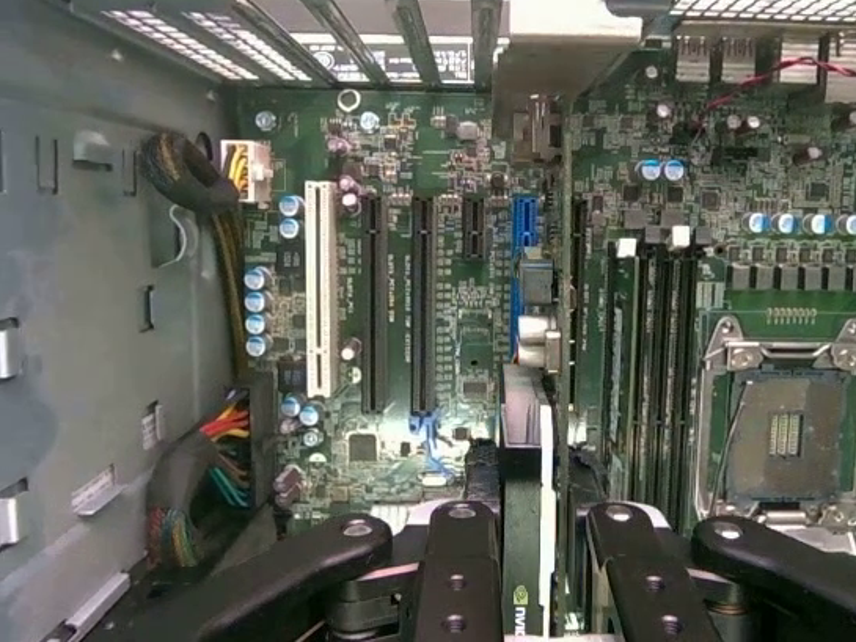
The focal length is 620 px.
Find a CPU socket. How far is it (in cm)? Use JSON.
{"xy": [786, 434], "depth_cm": 26.7}
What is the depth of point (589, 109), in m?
0.253
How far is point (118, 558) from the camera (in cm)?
18.0
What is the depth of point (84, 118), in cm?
16.4
